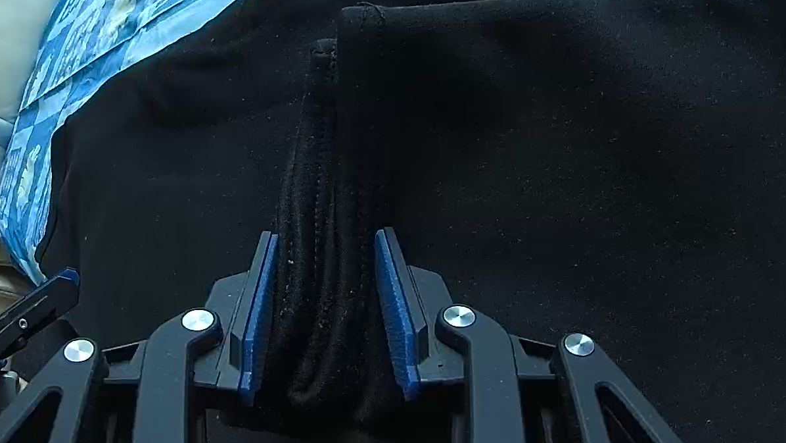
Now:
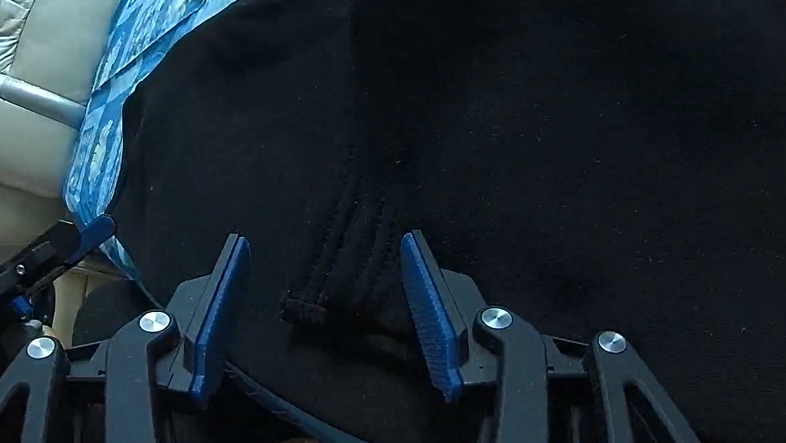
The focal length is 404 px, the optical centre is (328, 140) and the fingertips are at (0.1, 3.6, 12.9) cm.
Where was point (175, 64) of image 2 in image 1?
[105, 108]
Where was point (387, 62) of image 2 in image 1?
[359, 142]
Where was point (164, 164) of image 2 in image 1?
[97, 216]
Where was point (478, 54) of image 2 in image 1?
[461, 142]
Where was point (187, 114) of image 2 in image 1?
[119, 168]
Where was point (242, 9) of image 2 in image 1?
[180, 57]
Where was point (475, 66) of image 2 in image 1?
[458, 155]
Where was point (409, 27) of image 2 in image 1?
[385, 108]
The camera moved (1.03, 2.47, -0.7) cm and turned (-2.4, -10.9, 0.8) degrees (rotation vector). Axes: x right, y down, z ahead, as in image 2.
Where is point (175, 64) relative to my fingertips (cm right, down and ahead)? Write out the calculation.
In image 1: (105, 108)
Lens distortion: large, but it mostly cancels out here
Corrected for the turn = (105, 108) rotated by (2.4, 10.9, -0.8) degrees = (196, 96)
Disparity in y = 96 - 64 = 32 px
Pixels from centre = 96 - 140 = -44 px
Depth = (focal length * move down - pixels from centre * move ahead) / disparity = (404 * 2.47 - (-44) * (-0.7)) / 32 = (997.88 - 30.8) / 32 = 967.08 / 32 = 30.2 cm
Right of the camera ~ -12.3 cm
Down from the camera ~ -6.0 cm
Offset = (right, down, depth) - fingertips = (-12.3, -6.0, 30.2) - (0.1, 3.6, 12.9) = (-12.4, -9.6, 17.3) cm
Would closing now pinch that exact spot? no
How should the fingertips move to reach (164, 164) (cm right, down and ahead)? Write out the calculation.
In image 1: (97, 216)
Lens distortion: too large to triangulate
Estimated depth ~ 27.2 cm
Right of the camera ~ -11.8 cm
Down from the camera ~ 1.7 cm
Offset = (right, down, depth) - fingertips = (-11.8, 1.7, 27.2) - (0.1, 3.6, 12.9) = (-11.9, -1.9, 14.3) cm
Would closing now pinch that exact spot? no
